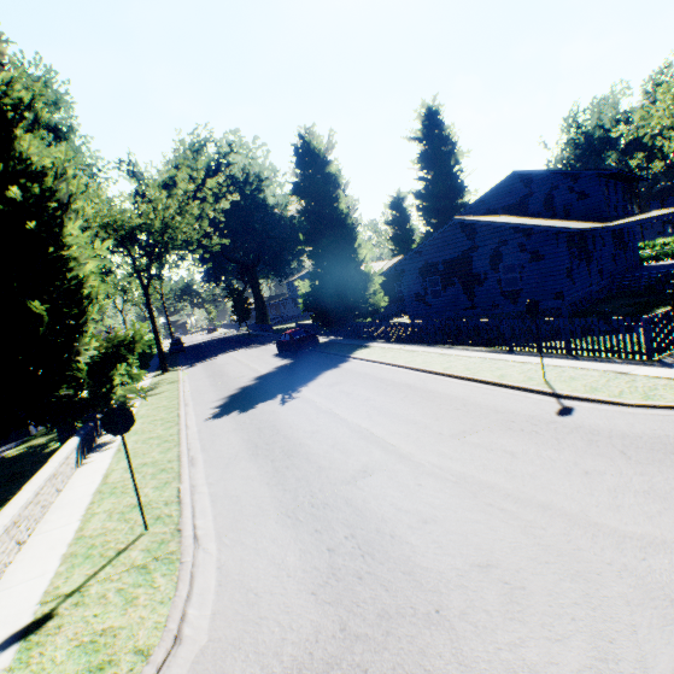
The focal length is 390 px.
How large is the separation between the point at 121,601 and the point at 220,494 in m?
2.86

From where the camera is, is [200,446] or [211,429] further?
[211,429]

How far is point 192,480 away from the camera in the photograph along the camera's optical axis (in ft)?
30.2

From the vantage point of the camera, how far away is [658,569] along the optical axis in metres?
4.19

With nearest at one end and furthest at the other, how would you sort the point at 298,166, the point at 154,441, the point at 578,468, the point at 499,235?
1. the point at 578,468
2. the point at 154,441
3. the point at 499,235
4. the point at 298,166

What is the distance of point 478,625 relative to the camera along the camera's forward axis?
3.99m

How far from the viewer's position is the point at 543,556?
4.70 m

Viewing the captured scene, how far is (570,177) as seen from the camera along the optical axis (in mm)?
26914

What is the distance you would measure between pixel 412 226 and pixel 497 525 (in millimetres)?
59293

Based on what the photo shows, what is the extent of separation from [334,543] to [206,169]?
56.9m

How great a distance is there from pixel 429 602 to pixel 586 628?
1511 millimetres

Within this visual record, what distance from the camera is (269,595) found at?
16.4 ft

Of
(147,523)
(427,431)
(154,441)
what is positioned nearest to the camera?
(147,523)

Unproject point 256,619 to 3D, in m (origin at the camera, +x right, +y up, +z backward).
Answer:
(-0.96, -3.34, -4.67)

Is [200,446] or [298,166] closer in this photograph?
[200,446]

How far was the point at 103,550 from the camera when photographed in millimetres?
6725

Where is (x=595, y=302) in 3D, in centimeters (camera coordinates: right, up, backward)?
(1605, 221, -2380)

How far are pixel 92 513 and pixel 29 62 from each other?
38.3 m

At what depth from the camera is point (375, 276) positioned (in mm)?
28629

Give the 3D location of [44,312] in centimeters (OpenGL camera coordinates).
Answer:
(-888, 75, -1177)

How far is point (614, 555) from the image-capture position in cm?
450

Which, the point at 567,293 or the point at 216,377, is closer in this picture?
the point at 567,293

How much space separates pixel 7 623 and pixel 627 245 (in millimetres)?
38992
